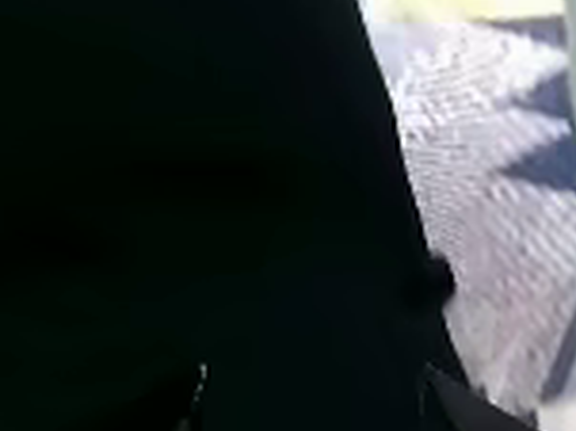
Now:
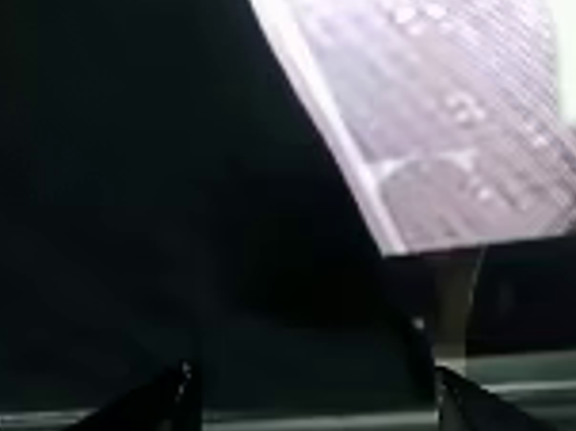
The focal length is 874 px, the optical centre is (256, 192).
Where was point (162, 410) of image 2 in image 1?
on the gripper
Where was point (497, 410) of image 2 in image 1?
on the gripper
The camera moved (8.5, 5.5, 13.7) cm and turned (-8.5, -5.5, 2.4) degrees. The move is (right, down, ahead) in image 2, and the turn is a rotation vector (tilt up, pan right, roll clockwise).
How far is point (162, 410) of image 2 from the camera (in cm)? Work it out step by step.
Same point in image 1: it moves with the camera, so can't triangulate
Depth by eye: about 16.6 cm
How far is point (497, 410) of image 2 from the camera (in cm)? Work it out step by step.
Same point in image 1: it moves with the camera, so can't triangulate
Depth by eye: about 16.3 cm
